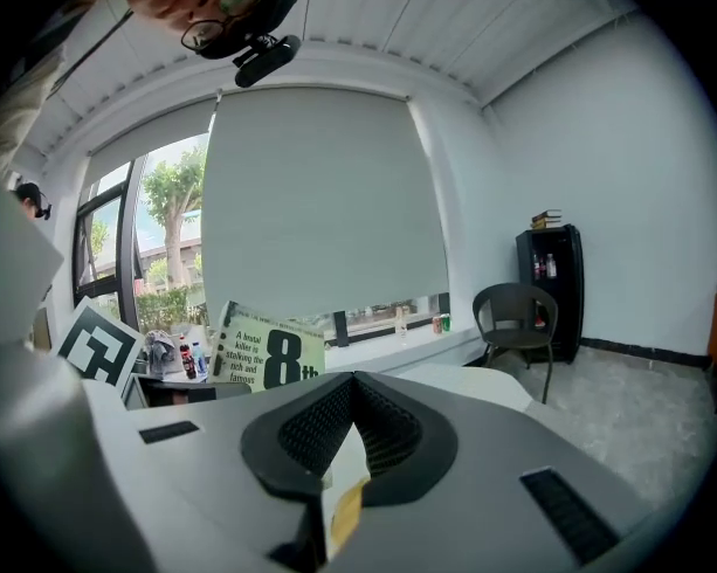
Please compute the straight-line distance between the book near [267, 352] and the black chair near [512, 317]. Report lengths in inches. 57.3
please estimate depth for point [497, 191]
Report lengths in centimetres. 127.6
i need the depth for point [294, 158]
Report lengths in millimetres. 1001
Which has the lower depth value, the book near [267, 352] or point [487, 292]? book near [267, 352]
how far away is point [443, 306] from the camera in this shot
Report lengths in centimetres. 141.3
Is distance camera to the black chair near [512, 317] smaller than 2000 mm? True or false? true
